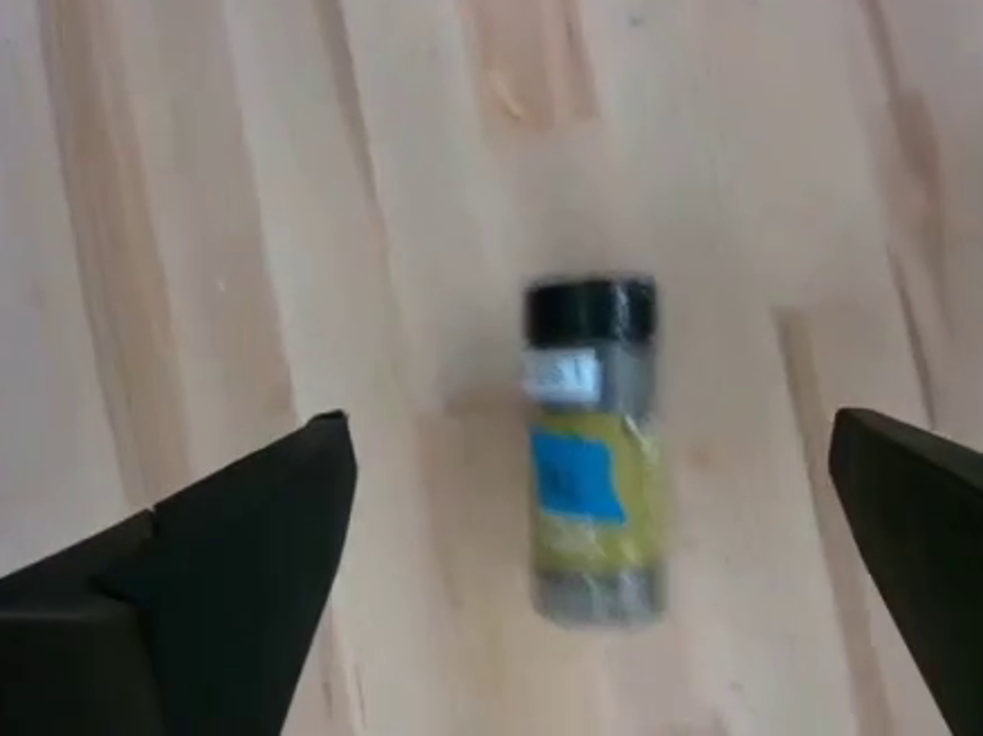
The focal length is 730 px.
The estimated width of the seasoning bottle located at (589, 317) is 0.037 m.
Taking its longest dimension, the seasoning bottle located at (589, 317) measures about 0.103 m.
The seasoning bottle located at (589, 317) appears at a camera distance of 0.218 m.
